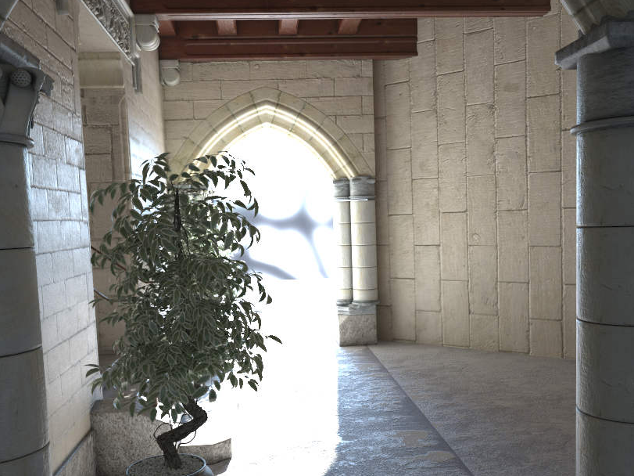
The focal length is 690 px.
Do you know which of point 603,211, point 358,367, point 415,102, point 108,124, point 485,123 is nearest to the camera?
point 603,211

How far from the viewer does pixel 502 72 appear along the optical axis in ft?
21.5

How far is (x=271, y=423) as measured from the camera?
4.51 metres

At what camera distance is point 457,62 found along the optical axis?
22.4 feet

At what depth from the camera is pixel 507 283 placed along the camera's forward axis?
6.56m

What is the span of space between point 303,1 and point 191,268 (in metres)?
3.48

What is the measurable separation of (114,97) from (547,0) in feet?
11.4

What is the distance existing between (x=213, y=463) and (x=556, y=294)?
149 inches

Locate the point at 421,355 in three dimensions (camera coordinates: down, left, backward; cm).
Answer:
(113, -101, -662)

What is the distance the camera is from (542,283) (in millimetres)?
6343

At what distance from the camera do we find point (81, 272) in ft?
11.6

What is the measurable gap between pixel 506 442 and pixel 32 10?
328cm

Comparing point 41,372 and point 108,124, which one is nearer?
point 41,372

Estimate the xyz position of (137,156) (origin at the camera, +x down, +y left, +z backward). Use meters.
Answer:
(-0.62, 1.38, -5.40)

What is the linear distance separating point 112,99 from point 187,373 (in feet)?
9.03

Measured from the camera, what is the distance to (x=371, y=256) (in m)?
7.24

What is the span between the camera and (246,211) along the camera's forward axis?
9003 mm

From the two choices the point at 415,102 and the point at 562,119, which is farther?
the point at 415,102

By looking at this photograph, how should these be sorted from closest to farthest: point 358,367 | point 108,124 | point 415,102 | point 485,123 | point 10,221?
point 10,221 → point 108,124 → point 358,367 → point 485,123 → point 415,102

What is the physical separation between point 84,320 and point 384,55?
4.61m

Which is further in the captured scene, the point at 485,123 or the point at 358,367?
the point at 485,123

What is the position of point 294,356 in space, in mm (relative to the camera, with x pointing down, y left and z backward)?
(1169, 224, -6771)

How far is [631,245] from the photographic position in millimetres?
1593
